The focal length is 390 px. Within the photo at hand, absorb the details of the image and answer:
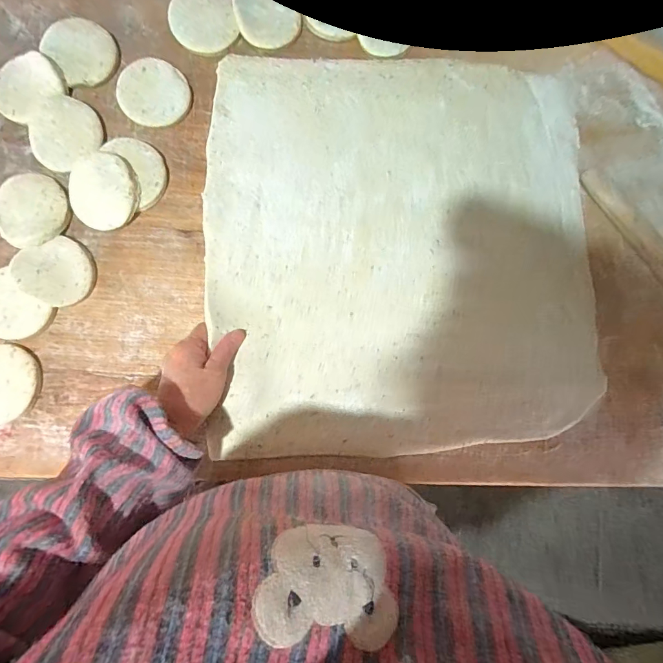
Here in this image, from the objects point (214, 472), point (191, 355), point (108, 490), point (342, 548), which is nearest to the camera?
point (342, 548)

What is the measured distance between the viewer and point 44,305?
41.6 cm

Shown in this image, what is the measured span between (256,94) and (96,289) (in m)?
0.278

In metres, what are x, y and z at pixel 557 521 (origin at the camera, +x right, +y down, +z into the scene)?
(0.732, 0.614, 1.273)

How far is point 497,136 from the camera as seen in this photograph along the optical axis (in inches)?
17.90

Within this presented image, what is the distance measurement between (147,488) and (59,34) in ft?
1.591

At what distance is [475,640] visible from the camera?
0.626 ft

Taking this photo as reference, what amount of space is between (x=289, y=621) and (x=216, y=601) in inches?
1.32

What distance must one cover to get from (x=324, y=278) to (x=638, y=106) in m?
0.433

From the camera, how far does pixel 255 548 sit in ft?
0.649

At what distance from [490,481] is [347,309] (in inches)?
9.80

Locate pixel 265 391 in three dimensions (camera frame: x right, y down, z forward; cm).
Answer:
(-7.0, 6.4, 41.7)

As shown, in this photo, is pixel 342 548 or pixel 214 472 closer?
pixel 342 548

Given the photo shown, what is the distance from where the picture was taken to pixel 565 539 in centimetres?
125.8

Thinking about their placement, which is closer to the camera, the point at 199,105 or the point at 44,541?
the point at 44,541

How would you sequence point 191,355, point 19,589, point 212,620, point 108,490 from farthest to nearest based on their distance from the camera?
point 191,355, point 108,490, point 19,589, point 212,620

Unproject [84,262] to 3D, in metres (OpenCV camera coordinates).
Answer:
(-0.262, -0.074, 0.418)

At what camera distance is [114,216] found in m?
0.421

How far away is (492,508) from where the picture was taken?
132.4 cm

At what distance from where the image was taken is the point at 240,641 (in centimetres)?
16.2

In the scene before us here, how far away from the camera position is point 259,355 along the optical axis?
418mm

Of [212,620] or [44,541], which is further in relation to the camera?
[44,541]

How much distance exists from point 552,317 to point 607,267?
0.333ft
